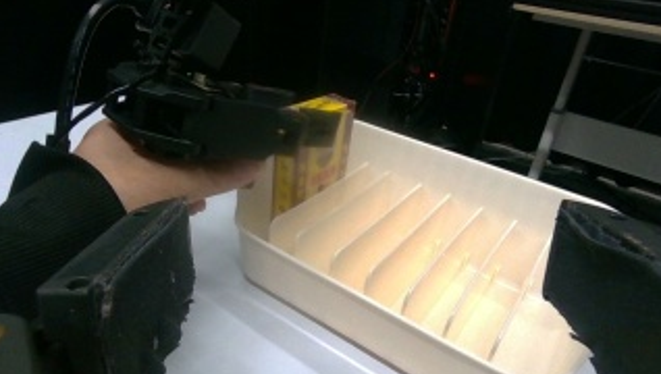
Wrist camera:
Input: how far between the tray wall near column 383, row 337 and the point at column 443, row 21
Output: 83.9 in.
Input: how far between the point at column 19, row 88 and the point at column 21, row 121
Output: 17.4 in.
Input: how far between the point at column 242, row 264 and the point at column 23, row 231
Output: 7.1 in.
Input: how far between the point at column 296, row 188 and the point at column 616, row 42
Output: 69.4 in.
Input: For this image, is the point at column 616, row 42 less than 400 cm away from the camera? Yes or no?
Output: Yes.
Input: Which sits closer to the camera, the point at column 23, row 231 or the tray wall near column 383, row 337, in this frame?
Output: The point at column 23, row 231.
